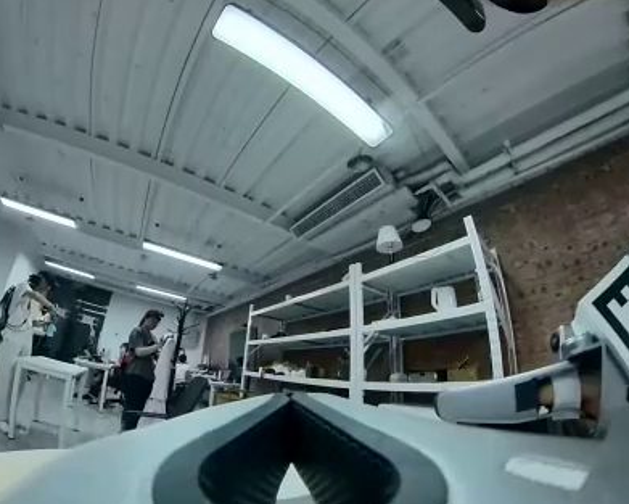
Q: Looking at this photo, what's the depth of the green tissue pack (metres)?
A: I can't tell, because I don't see any green tissue pack.
Q: When you look at this photo, can you tell me which of the two, the spot at pixel (264, 250) or the spot at pixel (111, 124), is positioned farther away from the camera that took it?
A: The spot at pixel (264, 250).
Q: From this vantage point, how far off is the kettle (metres)?
A: 1.73 meters.
